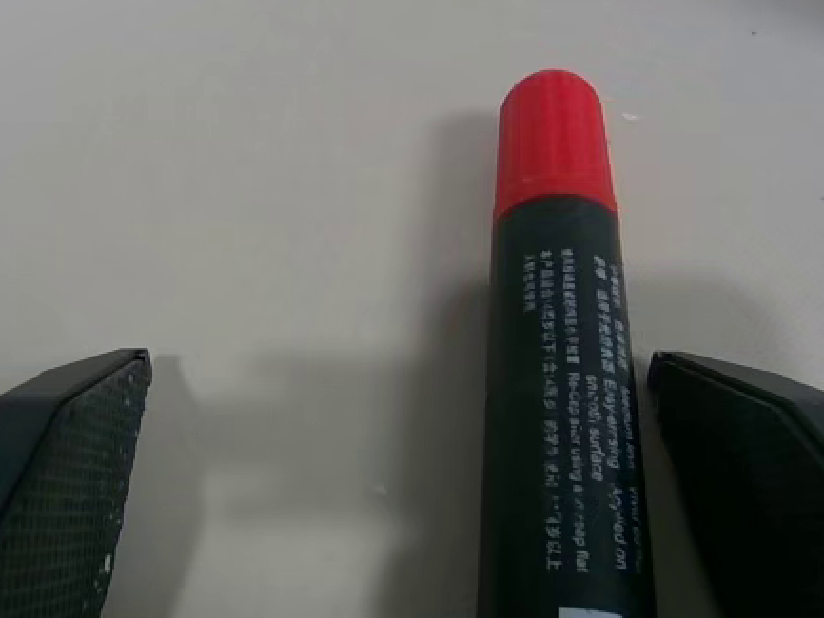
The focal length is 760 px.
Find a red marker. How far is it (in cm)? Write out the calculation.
Position in the image: (560, 432)
Edges: (486, 421), (636, 421)
Size in the image = 636 - 486 = 150 px
True size: about 1.7 cm
Depth = focal length * true size / size in the image = 760 * 1.7 / 150 = 8.6 cm
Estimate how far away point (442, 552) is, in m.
0.10
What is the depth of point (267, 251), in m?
0.12
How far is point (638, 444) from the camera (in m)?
0.08
